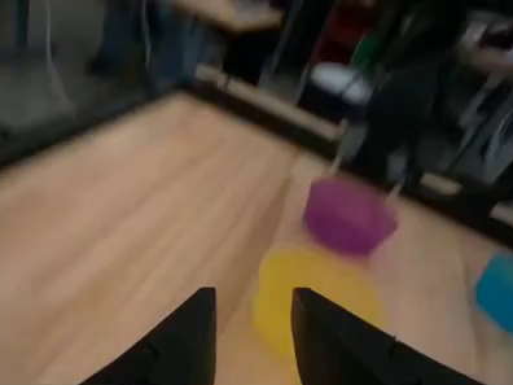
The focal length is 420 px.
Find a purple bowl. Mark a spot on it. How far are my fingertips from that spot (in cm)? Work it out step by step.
Where the fingertips would meet: pixel (259, 311), depth ~ 11.0 cm
Purple bowl: pixel (349, 218), depth ~ 51.9 cm
Ahead = object depth - fingertip depth = 51.9 - 11.0 = 40.9 cm
Right of the fingertips ~ 14.9 cm
Down from the fingertips ~ -4.3 cm
Straight-line distance = sqrt(ahead**2 + right**2 + down**2) = sqrt(40.9**2 + 14.9**2 + (-4.3)**2) = 43.7 cm
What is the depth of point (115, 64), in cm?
280.1
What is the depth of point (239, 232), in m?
0.479
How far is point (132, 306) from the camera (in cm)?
34.7
